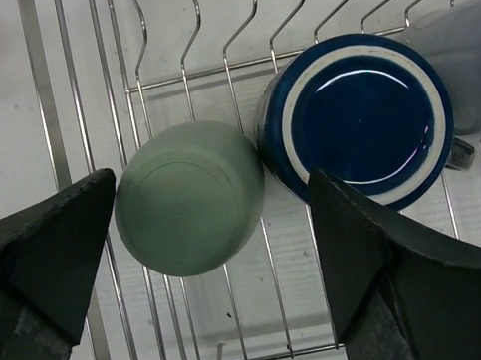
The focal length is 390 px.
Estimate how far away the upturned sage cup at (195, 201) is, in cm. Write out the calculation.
Physical span ≈ 5.5 cm
Edge pixels: (141, 147), (241, 247)
Apparent span = √((241 - 141)² + (247 - 147)²) = 141 px
Depth = focal length × physical span / apparent span = 390 × 5.5 / 141 = 15.2 cm
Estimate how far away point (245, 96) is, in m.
0.280
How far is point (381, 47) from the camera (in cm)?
16.3
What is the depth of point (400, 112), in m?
0.163
